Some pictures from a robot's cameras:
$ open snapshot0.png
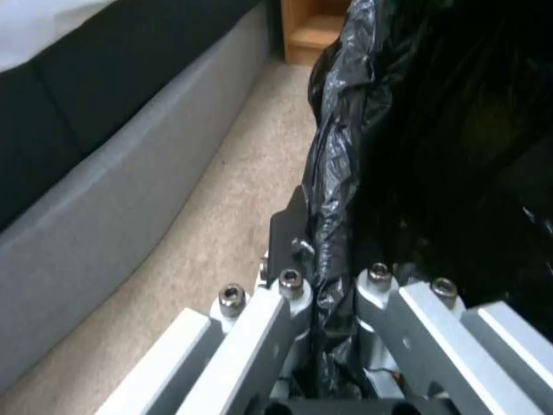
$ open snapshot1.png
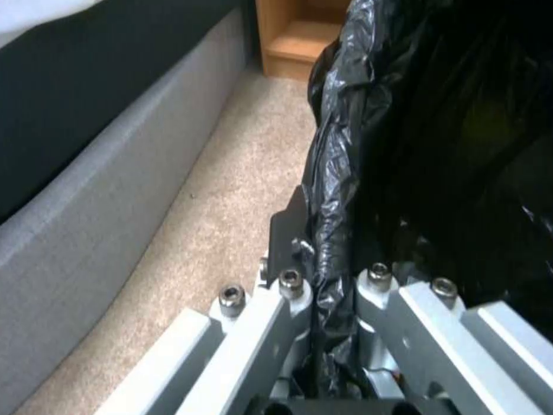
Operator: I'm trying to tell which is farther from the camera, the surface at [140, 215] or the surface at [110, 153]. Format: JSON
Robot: {"answer": "surface at [140, 215]"}
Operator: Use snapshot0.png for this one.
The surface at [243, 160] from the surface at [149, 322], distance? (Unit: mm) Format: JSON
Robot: {"answer_mm": 353}
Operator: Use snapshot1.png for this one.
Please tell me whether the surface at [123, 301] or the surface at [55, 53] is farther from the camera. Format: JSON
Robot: {"answer": "surface at [123, 301]"}
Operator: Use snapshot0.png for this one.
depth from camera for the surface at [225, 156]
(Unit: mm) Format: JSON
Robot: {"answer_mm": 734}
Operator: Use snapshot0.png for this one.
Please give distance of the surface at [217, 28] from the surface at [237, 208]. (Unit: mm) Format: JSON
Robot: {"answer_mm": 318}
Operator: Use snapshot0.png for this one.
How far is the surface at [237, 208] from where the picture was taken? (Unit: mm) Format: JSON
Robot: {"answer_mm": 622}
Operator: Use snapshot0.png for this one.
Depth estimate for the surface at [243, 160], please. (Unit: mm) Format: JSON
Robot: {"answer_mm": 716}
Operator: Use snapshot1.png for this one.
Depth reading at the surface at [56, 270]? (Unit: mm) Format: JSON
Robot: {"answer_mm": 397}
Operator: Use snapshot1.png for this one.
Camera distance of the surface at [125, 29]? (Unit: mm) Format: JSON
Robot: {"answer_mm": 452}
